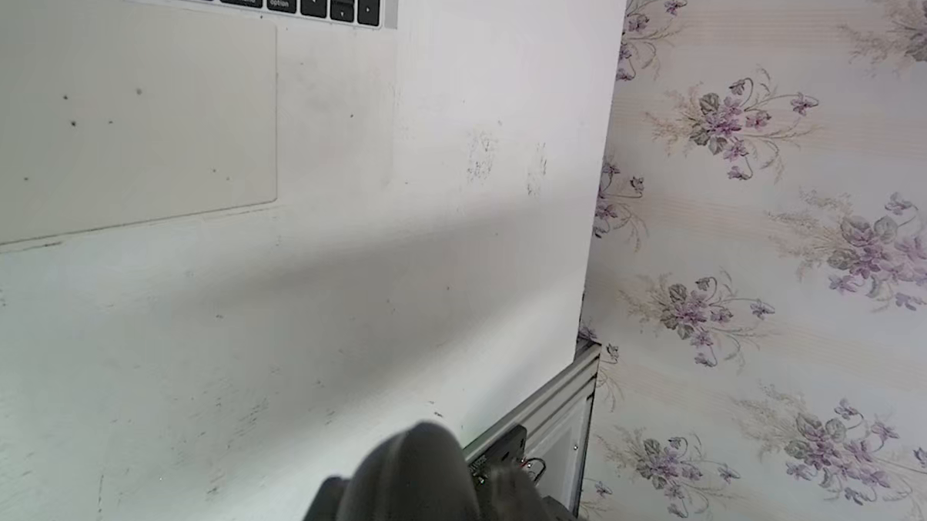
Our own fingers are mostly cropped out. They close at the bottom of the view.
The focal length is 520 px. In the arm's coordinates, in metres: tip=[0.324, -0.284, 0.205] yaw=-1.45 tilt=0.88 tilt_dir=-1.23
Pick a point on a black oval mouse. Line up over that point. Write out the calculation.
Black oval mouse: pixel (413, 515)
Spot straight below the gripper: (433, 496)
Error right in the image: about -0.013 m
Error up in the image: about 0.010 m (as if seen from straight overhead; perspective puts the point's pixel below the landing spot)
Image right, in the arm's axes = (cos(yaw), sin(yaw)) = (cos(-1.45), sin(-1.45)) = (0.121, -0.993)
Image up, in the arm's axes = (-sin(yaw), cos(yaw)) = (0.993, 0.121)
Move = error right * image right + error up * image up = -0.013 * (0.121, -0.993) + 0.010 * (0.993, 0.121) = (0.008, 0.014) m
Goal = tip + move = (0.324, -0.284) + (0.008, 0.014) = (0.332, -0.270) m
Distance to move = sqrt(0.008^2 + 0.014^2) = 0.016 m
Lined up before the move (within 0.02 m)? 0.016 < 0.02, so yes
